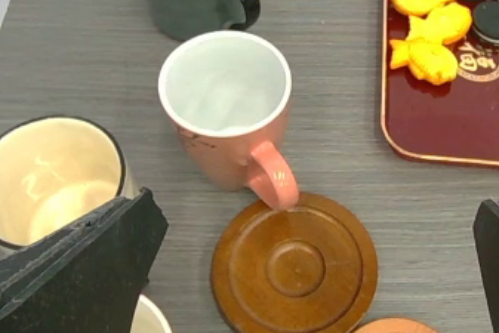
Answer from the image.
<question>Facing the camera, which way do I nudge the pink mug at (227,104) so it gets nearer the cream mug at (46,179), my right or left? Format: JSON</question>
<answer>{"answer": "right"}</answer>
<question>In a left-right flipped copy of this image, is the cream mug at (46,179) to the right or left of the gripper? Format: JSON</question>
<answer>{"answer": "right"}</answer>
